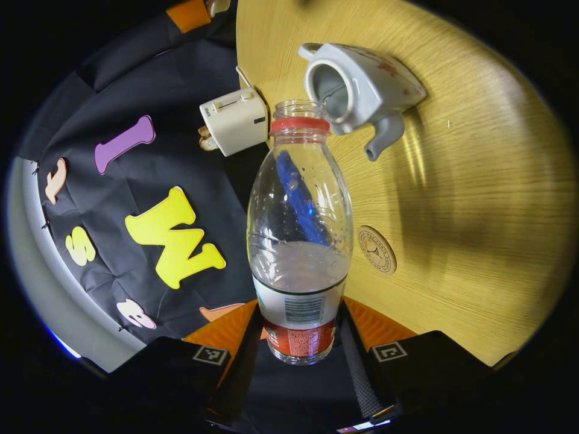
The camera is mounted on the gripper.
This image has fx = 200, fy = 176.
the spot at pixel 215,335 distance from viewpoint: 8.3 centimeters.
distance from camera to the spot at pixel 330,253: 9.4 centimeters.
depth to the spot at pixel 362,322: 9.5 centimeters.
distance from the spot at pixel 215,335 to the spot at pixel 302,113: 14.6 centimeters.
